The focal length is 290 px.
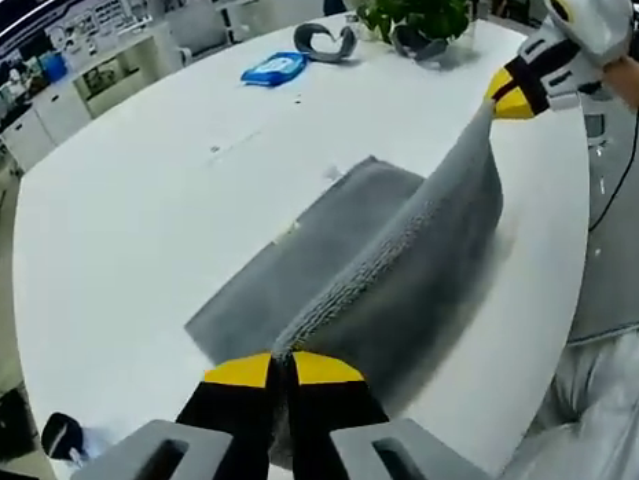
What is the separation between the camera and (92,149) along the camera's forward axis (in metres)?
0.550

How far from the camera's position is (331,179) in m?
0.405

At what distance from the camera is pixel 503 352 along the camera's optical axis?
24.3 centimetres

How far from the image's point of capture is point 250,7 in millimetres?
2593

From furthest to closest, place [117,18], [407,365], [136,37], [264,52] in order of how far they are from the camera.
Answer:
[117,18]
[136,37]
[264,52]
[407,365]

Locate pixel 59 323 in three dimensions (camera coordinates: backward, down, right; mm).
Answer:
(-279, 131, -365)

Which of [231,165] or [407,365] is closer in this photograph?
[407,365]

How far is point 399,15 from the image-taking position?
2.062 ft

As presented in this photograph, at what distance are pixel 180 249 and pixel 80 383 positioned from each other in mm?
231

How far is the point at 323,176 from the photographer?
409 millimetres

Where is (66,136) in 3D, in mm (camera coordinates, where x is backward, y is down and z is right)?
(-1648, -842, -2122)

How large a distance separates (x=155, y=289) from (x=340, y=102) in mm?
474

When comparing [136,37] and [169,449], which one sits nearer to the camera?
[169,449]

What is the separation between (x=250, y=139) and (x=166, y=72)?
93.43 inches

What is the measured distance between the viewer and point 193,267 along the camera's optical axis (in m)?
0.331

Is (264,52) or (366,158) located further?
(264,52)

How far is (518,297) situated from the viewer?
0.904 ft

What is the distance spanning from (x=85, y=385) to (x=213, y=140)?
1.498 feet

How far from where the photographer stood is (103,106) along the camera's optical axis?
2.837 metres

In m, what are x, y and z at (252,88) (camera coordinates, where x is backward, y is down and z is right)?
(-0.617, -0.361, -0.156)

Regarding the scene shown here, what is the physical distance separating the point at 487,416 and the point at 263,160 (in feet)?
1.494

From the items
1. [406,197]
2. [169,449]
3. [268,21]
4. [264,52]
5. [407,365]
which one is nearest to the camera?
[169,449]

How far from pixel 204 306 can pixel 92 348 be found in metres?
0.169
